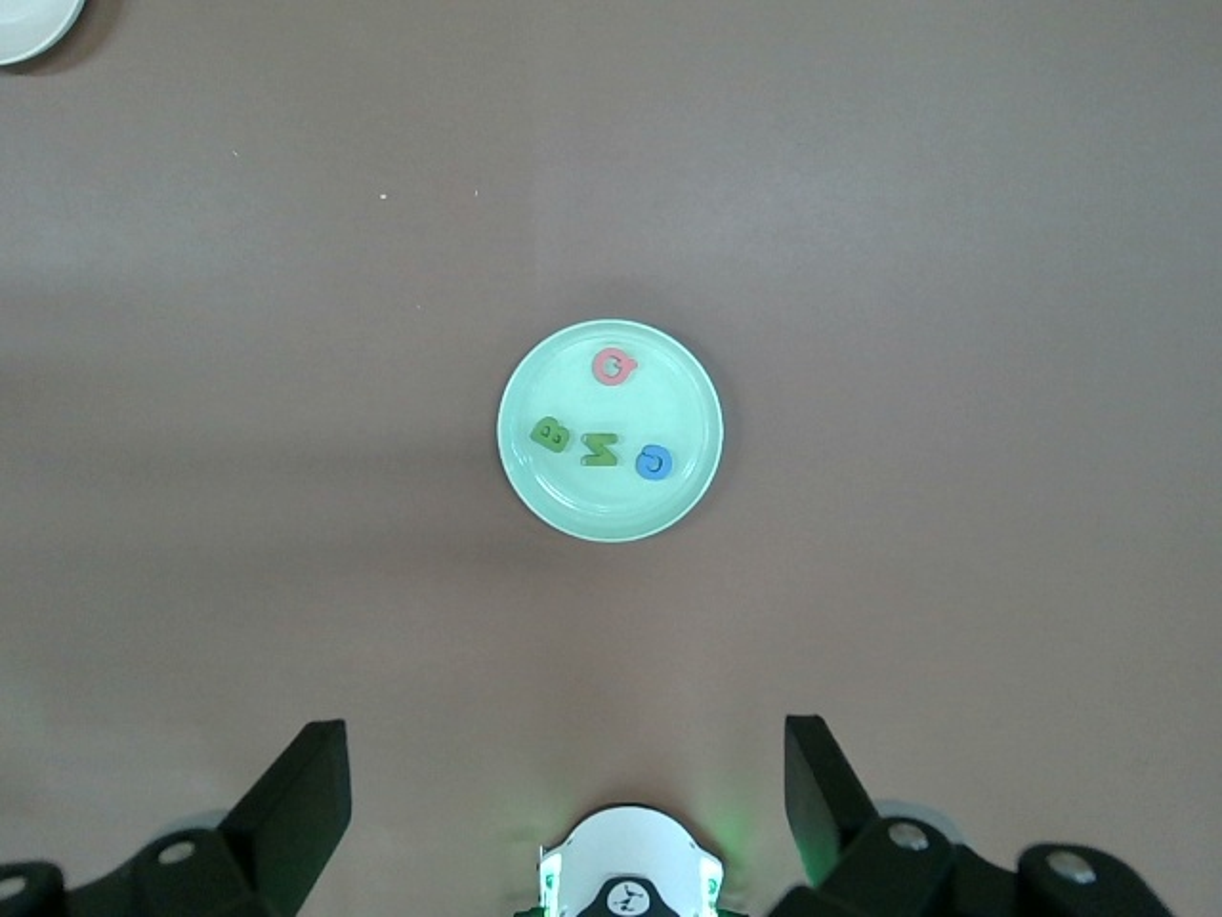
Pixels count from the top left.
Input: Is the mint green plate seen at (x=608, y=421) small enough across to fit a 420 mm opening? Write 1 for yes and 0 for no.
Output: 1
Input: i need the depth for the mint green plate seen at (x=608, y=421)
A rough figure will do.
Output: 67 cm
